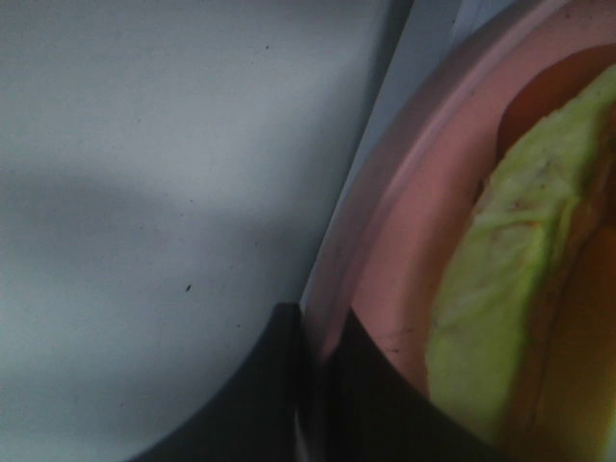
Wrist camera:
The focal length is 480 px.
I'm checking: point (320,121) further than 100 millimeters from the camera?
Yes.
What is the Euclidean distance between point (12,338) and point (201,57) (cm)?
12.0 centimeters.
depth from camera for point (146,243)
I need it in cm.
18.5 centimeters.
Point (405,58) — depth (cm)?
18.8 centimeters.
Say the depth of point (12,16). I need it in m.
0.151 meters.
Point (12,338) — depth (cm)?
17.0 centimeters.
